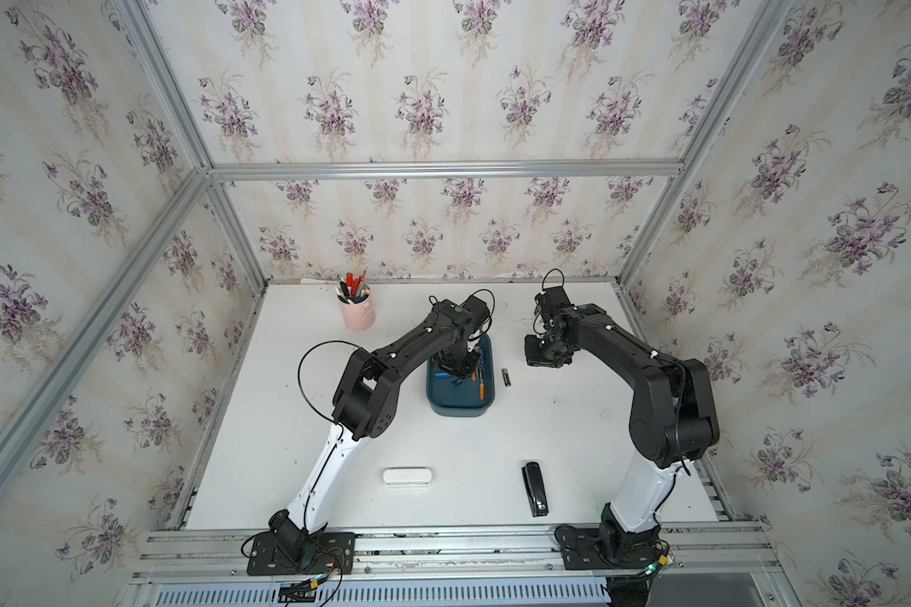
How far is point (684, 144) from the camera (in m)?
0.94
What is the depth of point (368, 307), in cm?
104.0
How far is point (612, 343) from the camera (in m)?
0.60
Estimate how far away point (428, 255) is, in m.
1.21
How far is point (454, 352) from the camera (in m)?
0.83
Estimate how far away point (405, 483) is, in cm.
81.5
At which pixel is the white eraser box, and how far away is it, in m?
(401, 476), 0.809 m
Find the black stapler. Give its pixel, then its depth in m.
(534, 483), 0.807 m
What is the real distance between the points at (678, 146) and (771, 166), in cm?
22.6
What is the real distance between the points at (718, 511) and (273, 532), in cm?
89.9
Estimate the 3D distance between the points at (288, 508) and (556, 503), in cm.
53.8
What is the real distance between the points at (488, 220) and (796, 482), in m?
0.89
